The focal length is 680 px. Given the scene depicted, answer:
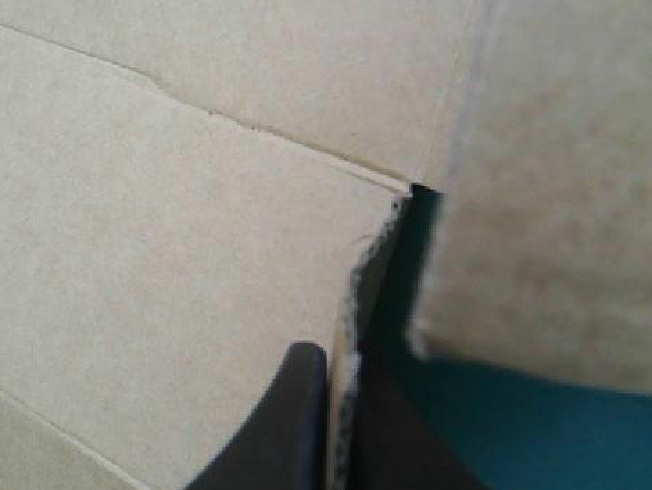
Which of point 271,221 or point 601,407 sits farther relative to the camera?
point 271,221

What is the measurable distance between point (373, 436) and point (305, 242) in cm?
8.8

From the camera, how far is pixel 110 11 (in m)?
0.188

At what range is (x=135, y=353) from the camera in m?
0.206

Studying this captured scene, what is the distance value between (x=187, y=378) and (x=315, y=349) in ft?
0.304

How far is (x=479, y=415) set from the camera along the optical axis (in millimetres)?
157

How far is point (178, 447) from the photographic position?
0.205 meters

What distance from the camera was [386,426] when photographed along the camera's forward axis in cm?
9.1

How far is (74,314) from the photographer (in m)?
0.216

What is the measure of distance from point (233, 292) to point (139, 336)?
0.125 feet

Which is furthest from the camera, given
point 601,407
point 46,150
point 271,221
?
point 46,150

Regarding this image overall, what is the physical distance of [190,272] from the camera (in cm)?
19.2

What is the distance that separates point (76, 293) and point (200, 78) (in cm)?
8.2

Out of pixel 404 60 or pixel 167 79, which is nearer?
pixel 404 60

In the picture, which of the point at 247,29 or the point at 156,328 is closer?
the point at 247,29

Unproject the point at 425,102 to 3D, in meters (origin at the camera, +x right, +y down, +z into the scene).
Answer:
(0.022, -0.032, 0.150)

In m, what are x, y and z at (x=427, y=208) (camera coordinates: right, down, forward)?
(0.023, -0.008, 0.155)

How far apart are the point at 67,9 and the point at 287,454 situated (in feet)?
0.525

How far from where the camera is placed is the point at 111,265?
205 mm

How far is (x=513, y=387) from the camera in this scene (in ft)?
0.500

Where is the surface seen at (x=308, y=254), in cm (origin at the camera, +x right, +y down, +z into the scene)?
(-0.4, 0.2, 17.2)

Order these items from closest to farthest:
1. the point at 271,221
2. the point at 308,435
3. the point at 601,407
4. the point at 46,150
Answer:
the point at 308,435, the point at 601,407, the point at 271,221, the point at 46,150

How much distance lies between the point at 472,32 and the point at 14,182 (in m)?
0.150
